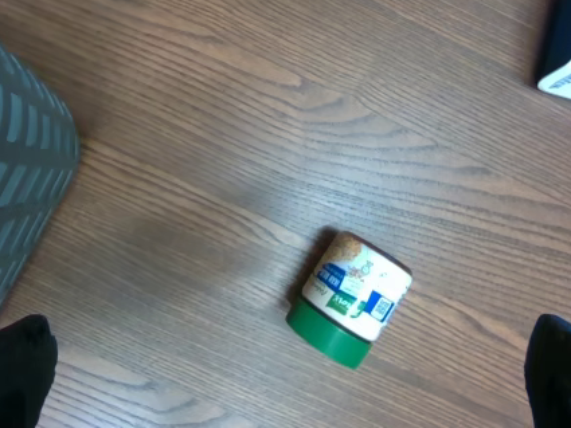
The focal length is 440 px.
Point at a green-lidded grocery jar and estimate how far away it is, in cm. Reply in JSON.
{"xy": [356, 286], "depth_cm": 30.9}
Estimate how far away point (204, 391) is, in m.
0.365
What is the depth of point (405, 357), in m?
0.379
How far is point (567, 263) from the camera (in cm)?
39.2
